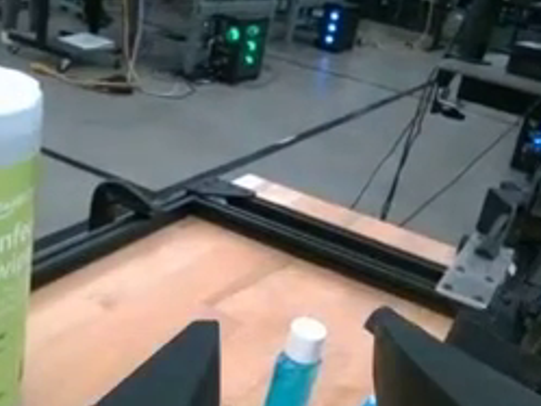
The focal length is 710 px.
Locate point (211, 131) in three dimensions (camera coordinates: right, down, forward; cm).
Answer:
(-33.9, -40.3, 398.4)

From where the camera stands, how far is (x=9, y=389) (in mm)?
419

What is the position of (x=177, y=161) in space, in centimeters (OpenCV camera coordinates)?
(-46.2, -20.0, 343.0)

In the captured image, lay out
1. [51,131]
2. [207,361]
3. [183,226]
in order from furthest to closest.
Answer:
[51,131], [183,226], [207,361]

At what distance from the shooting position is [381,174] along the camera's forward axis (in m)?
3.832

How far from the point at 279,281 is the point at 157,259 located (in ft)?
0.398

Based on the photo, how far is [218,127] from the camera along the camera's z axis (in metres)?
4.099

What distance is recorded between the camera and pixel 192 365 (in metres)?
0.086

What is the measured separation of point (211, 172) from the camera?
3395 mm

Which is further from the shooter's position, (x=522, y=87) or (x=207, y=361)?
(x=522, y=87)

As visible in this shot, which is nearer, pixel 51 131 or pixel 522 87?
pixel 522 87

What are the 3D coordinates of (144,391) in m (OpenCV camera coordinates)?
(-0.014, 0.021, 0.077)

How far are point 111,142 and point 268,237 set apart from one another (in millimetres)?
2901

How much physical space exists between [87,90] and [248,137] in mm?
1108

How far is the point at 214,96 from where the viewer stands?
15.437ft

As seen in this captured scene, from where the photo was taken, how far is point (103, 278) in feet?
2.072

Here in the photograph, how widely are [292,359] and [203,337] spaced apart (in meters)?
0.359

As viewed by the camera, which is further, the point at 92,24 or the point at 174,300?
the point at 92,24

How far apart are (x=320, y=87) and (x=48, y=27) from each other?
2039 mm

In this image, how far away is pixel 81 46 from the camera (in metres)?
4.661

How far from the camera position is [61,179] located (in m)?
3.041

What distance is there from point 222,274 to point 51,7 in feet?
15.995

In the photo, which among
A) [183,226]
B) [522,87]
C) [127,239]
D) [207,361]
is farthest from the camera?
[522,87]
